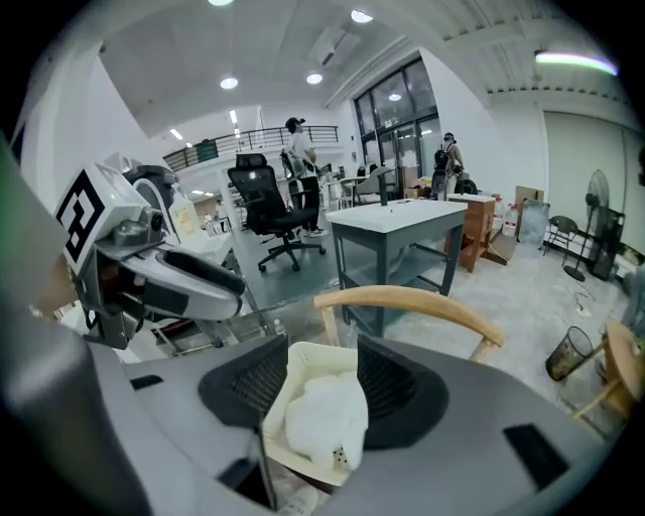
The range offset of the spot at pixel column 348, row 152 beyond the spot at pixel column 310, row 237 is 3.4m.
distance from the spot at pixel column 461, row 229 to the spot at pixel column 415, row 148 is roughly 4.6m
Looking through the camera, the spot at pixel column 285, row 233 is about 1.4m away.
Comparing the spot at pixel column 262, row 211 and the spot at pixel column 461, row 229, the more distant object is the spot at pixel column 262, row 211.
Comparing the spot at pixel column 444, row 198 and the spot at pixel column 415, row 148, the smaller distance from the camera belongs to the spot at pixel column 444, row 198.
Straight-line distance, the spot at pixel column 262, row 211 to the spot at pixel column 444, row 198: 3.2m.
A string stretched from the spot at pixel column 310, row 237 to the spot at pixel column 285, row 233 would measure 0.8m.
